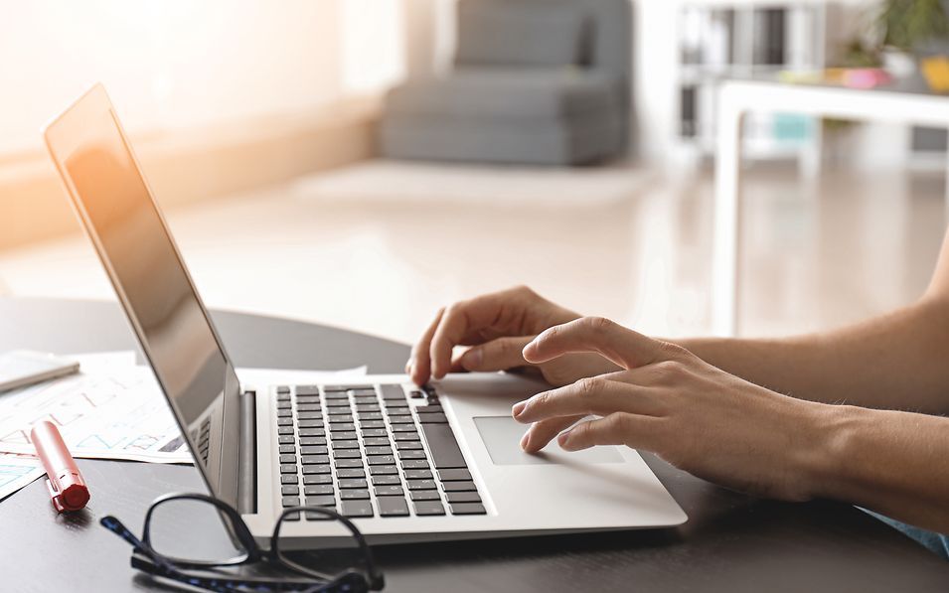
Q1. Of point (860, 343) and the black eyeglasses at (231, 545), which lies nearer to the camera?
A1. black eyeglasses at (231, 545)

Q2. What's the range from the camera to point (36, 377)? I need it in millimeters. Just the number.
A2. 1122

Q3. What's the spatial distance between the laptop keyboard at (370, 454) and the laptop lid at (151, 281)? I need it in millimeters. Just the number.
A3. 144

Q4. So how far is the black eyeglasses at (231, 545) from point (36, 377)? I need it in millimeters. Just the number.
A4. 317

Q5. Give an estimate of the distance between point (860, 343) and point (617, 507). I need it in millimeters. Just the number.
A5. 339

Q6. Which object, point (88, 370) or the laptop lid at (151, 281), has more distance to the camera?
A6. point (88, 370)

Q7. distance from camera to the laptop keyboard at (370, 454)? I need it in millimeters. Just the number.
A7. 938

